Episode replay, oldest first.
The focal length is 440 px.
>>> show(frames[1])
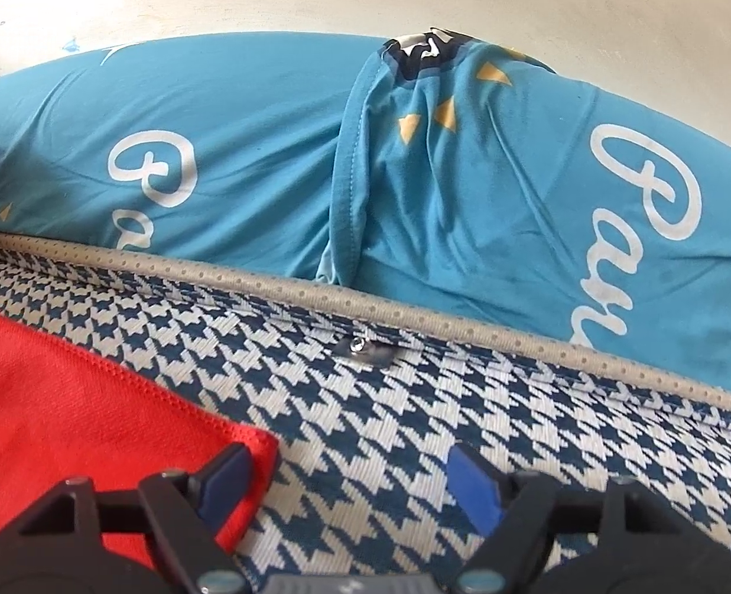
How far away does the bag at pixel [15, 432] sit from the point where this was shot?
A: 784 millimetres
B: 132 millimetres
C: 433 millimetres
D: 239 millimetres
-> B: 132 millimetres
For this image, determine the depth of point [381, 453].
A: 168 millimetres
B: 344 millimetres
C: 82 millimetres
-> A: 168 millimetres
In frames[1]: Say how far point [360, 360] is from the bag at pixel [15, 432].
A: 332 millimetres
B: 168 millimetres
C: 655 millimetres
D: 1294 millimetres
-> B: 168 millimetres
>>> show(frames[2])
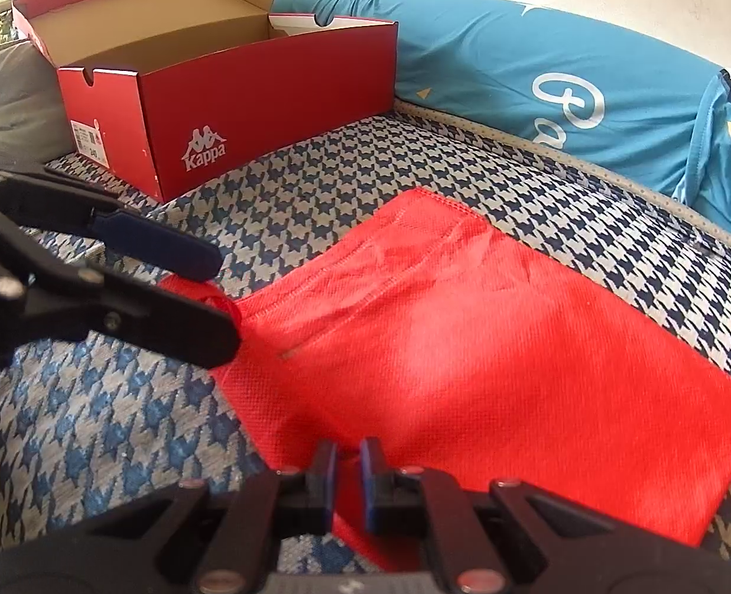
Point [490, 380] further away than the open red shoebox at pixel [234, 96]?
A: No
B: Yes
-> A: No
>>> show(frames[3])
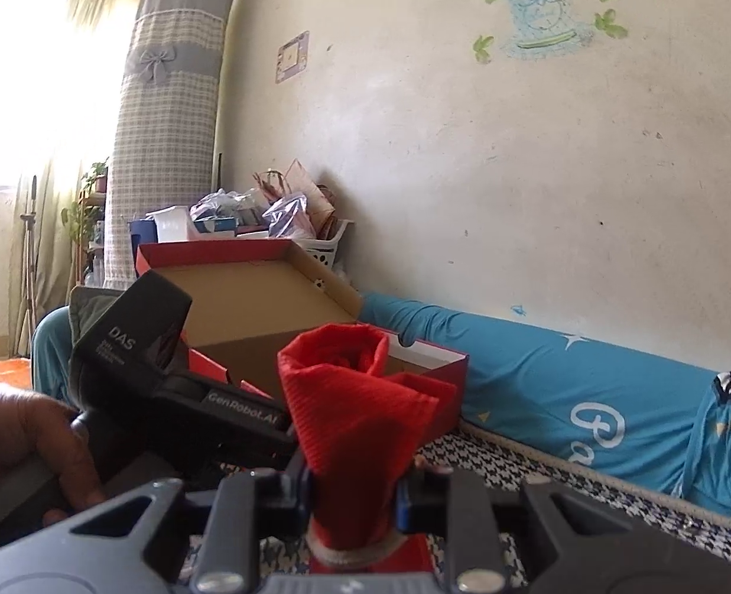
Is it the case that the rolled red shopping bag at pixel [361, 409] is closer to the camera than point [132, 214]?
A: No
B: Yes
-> B: Yes
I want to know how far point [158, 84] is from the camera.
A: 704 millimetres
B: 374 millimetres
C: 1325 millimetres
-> C: 1325 millimetres
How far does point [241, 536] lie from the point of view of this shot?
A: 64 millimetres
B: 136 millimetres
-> A: 64 millimetres
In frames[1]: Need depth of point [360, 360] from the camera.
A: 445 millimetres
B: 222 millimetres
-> B: 222 millimetres
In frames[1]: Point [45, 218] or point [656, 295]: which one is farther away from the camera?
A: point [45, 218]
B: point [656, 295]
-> A: point [45, 218]
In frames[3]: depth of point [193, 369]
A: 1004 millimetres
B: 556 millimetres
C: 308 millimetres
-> B: 556 millimetres
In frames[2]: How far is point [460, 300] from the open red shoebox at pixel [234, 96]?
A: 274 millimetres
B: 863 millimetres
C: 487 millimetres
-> A: 274 millimetres
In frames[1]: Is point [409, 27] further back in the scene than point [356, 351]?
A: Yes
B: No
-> A: Yes
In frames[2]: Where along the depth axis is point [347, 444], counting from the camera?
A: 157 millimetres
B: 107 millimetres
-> A: 157 millimetres
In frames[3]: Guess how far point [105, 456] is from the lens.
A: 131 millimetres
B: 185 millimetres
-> B: 185 millimetres
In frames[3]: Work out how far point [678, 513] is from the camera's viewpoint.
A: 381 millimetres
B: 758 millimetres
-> A: 381 millimetres
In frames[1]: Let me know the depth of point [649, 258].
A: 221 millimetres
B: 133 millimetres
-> A: 221 millimetres
